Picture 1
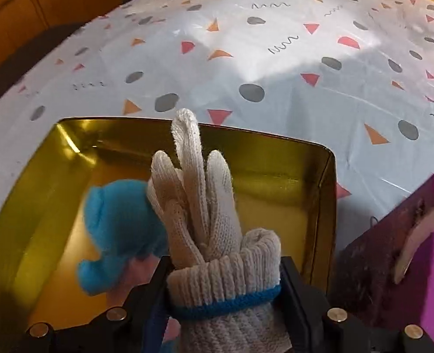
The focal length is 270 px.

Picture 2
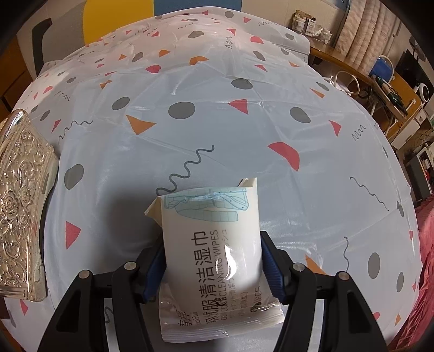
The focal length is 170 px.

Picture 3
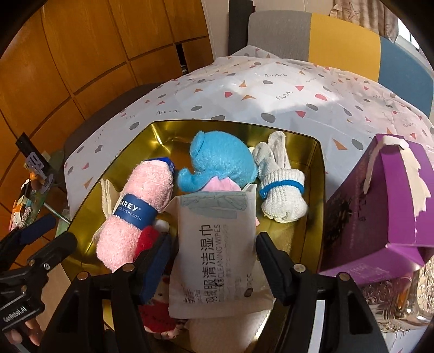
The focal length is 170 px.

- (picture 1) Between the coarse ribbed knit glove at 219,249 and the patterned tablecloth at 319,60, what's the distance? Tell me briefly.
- Roughly 34.0 centimeters in a straight line.
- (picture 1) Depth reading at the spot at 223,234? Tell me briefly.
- 10.5 centimeters, roughly.
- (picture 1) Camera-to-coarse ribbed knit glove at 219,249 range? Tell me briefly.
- Roughly 10.3 centimeters.
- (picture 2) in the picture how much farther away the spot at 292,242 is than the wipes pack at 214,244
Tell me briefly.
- Around 3.3 centimeters deeper.
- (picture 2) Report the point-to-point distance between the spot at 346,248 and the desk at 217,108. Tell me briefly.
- roughly 20.6 centimeters
